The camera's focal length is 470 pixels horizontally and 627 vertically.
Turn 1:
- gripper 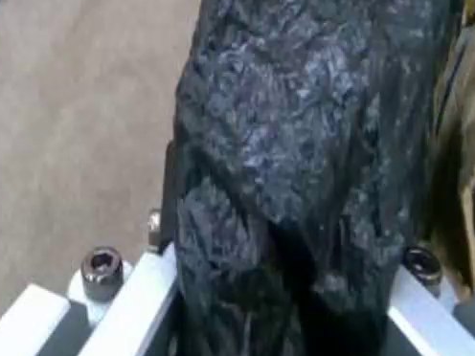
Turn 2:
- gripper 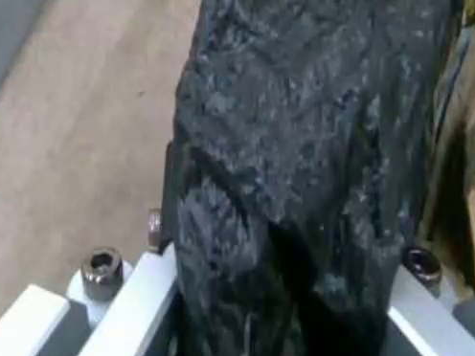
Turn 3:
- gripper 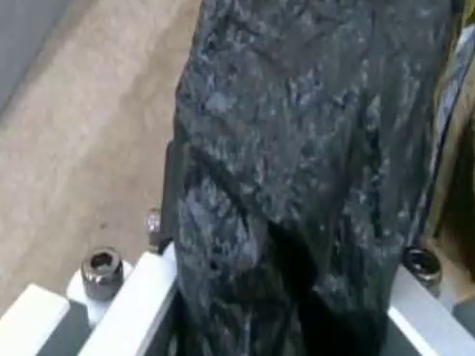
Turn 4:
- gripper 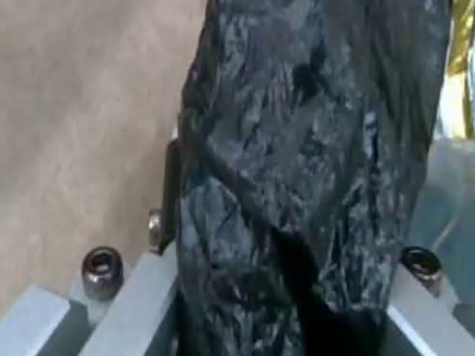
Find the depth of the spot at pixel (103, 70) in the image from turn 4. 39.4 cm
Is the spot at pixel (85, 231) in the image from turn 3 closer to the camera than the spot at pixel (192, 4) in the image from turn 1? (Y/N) Y
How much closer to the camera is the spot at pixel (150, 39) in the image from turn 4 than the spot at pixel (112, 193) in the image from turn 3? 15.1 cm
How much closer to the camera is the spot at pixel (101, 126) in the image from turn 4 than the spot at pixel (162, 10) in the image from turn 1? 24.1 cm
